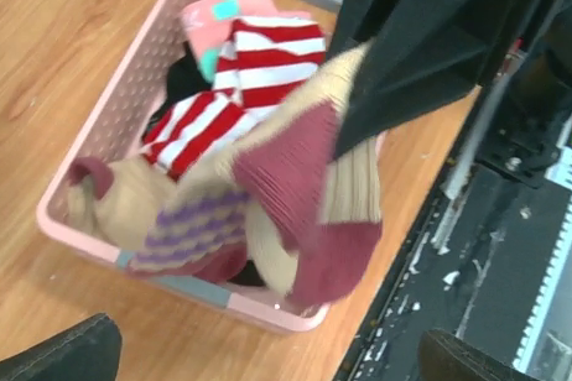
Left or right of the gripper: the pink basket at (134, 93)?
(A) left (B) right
(A)
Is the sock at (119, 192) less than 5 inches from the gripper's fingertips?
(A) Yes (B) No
(B)
